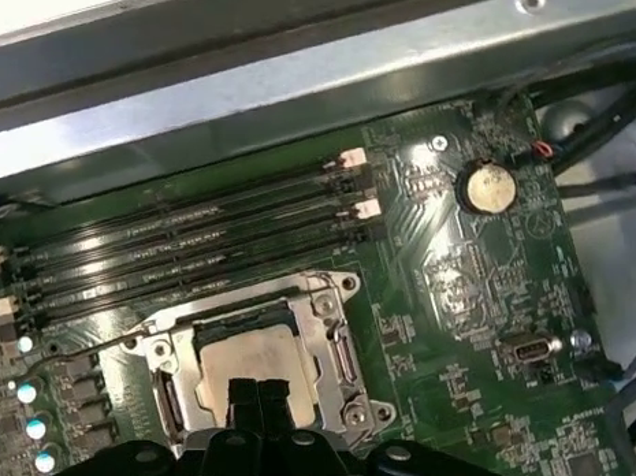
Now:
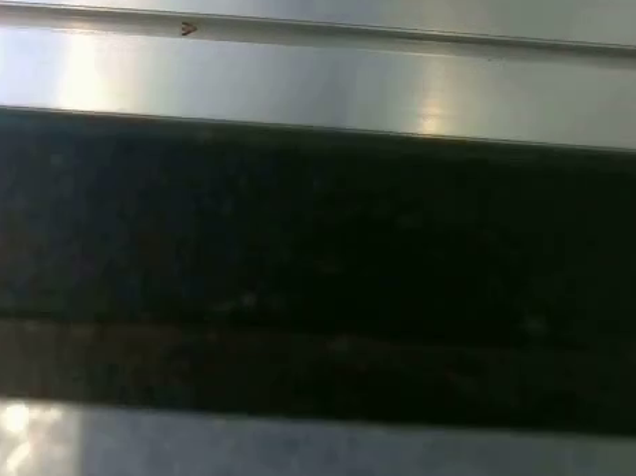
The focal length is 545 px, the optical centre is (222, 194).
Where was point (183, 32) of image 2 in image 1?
[123, 14]
